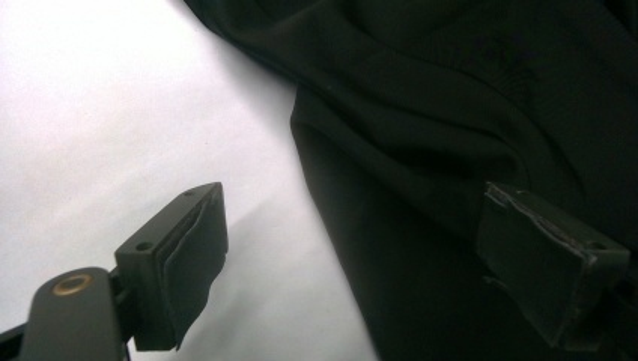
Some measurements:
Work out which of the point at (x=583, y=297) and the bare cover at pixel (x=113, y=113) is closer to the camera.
It looks like the point at (x=583, y=297) is nearer.
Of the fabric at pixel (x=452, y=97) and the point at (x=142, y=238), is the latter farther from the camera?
No
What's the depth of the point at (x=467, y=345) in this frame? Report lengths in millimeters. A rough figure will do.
I'd say 95 mm.
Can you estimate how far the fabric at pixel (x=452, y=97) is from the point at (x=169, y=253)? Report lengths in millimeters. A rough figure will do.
It comes to 132 mm.
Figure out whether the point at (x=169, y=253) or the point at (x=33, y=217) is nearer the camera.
It's the point at (x=169, y=253).
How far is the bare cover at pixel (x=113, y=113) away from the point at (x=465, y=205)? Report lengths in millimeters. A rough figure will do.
Roughly 139 mm.
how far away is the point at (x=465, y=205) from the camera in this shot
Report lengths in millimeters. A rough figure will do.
111 mm or so.
